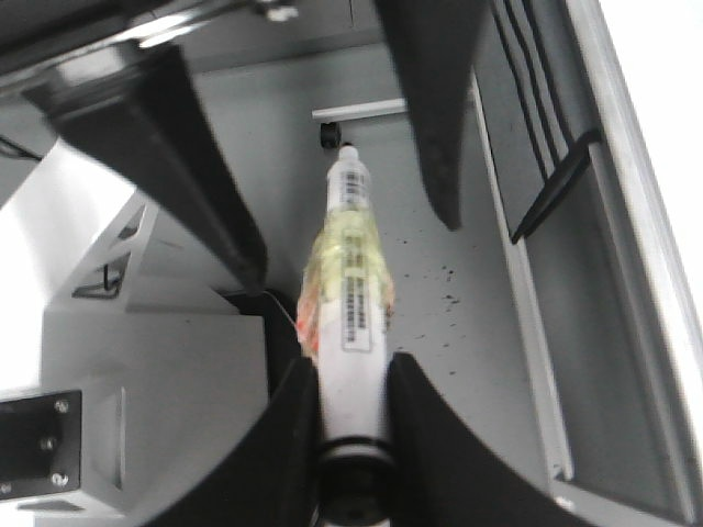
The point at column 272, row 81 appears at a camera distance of 131.6 cm.
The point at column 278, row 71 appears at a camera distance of 132.3 cm.
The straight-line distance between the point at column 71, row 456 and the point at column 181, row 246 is 88.4 cm.
